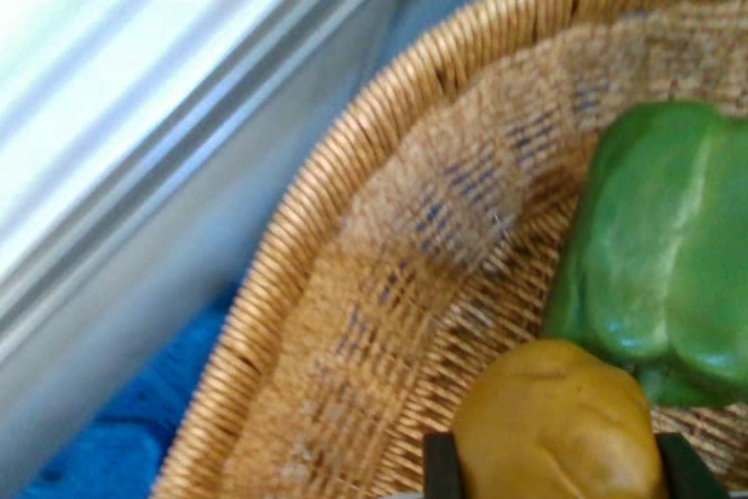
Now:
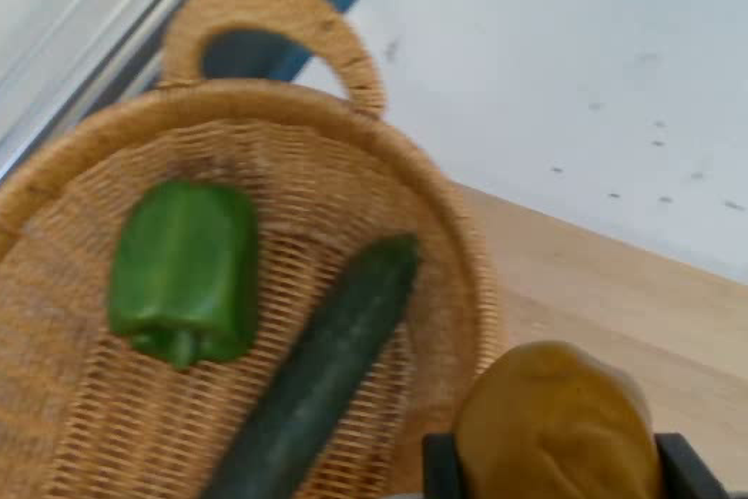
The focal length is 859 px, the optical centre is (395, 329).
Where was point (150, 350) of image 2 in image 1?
hidden
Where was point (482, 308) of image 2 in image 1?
out of view
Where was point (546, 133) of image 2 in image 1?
out of view
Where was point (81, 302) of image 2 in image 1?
[429, 259]
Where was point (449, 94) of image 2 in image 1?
out of view
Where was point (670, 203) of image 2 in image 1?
out of view
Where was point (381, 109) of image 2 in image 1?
out of view
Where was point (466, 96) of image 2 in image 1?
out of view
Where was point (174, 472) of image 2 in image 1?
out of view
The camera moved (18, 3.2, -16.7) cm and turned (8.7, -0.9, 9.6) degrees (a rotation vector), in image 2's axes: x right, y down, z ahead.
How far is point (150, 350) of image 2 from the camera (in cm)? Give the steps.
In image 1: hidden, so can't triangulate
Estimated depth ≈ 40.4 cm
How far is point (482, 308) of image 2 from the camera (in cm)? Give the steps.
In image 1: out of view, so can't triangulate
Estimated depth ≈ 36.4 cm
